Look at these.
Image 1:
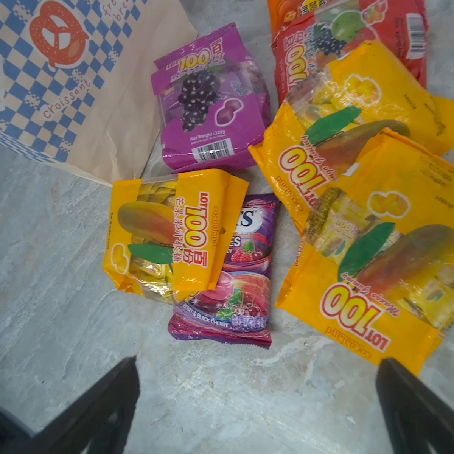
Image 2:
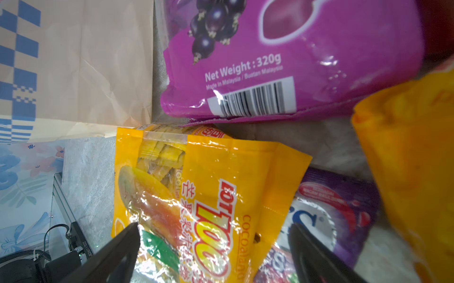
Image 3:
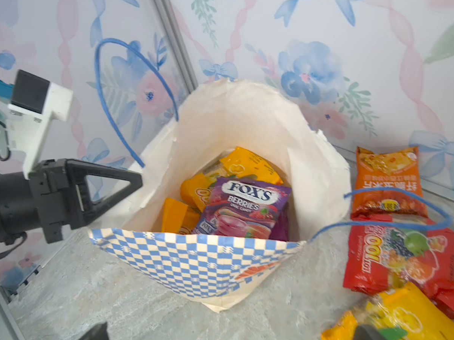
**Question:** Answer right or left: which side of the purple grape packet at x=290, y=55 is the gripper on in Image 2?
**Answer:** left

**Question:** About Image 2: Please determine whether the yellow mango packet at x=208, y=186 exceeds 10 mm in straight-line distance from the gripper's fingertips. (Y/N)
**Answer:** Y

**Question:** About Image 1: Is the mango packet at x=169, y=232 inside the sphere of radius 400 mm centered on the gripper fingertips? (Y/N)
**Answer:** Y

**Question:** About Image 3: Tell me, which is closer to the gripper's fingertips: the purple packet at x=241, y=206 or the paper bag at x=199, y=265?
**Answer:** the paper bag

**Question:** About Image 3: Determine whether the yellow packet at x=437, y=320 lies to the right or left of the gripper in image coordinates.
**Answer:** right

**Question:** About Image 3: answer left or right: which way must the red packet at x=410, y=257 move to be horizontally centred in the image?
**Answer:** left

